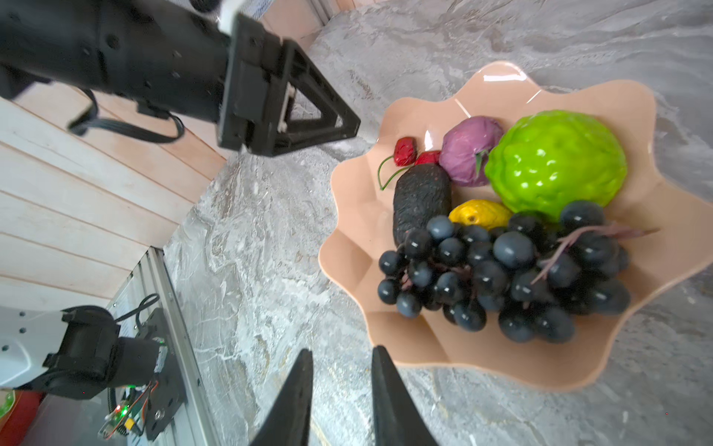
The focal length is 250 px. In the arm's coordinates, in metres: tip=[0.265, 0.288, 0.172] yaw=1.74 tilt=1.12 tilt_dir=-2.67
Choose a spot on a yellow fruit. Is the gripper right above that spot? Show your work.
Yellow fruit: pixel (484, 212)
Spot straight below the gripper: (434, 375)
Error right in the image ≈ 0.070 m
Error up in the image ≈ 0.095 m
Image right, in the arm's axes = (cos(yaw), sin(yaw)) = (cos(1.74), sin(1.74)) = (-0.168, 0.986)
Image up, in the arm's axes = (-sin(yaw), cos(yaw)) = (-0.986, -0.168)
Move = error right * image right + error up * image up = 0.070 * (-0.168, 0.986) + 0.095 * (-0.986, -0.168) = (-0.105, 0.053) m
New position = tip + move = (0.265, 0.288) + (-0.105, 0.053) = (0.160, 0.341) m
Distance to move = sqrt((-0.105)^2 + 0.053^2) = 0.118 m
Lined up (within 0.02 m)? 0.118 >= 0.02, so no
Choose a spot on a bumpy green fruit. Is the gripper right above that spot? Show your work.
Bumpy green fruit: pixel (558, 160)
Spot straight below the gripper: (434, 375)
Error right in the image ≈ 0.113 m
Error up in the image ≈ 0.098 m
Image right, in the arm's axes = (cos(yaw), sin(yaw)) = (cos(1.74), sin(1.74)) = (-0.168, 0.986)
Image up, in the arm's axes = (-sin(yaw), cos(yaw)) = (-0.986, -0.168)
Move = error right * image right + error up * image up = 0.113 * (-0.168, 0.986) + 0.098 * (-0.986, -0.168) = (-0.116, 0.095) m
New position = tip + move = (0.265, 0.288) + (-0.116, 0.095) = (0.149, 0.383) m
Distance to move = sqrt((-0.116)^2 + 0.095^2) = 0.150 m
Lined up (within 0.02 m)? 0.150 >= 0.02, so no
